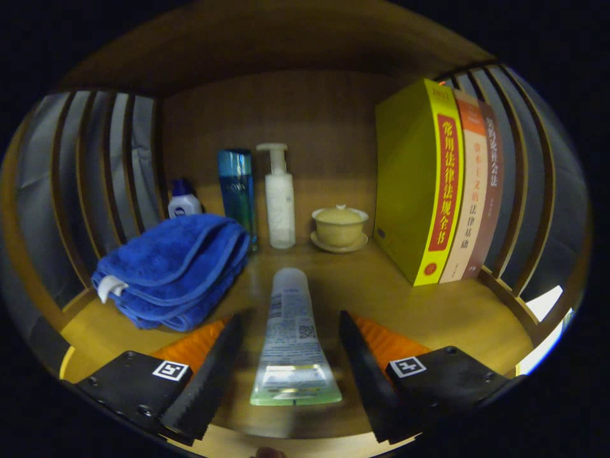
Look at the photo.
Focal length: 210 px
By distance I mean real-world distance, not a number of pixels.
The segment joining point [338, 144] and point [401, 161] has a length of 12.3 centimeters.
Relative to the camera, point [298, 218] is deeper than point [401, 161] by 12.8 centimeters.
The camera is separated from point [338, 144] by 35.1 centimeters.
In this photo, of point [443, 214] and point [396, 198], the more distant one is point [396, 198].
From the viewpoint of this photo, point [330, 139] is 34.8 centimeters away.
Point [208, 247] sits 22.2 centimeters from the camera.
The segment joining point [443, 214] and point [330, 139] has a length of 24.4 centimeters.
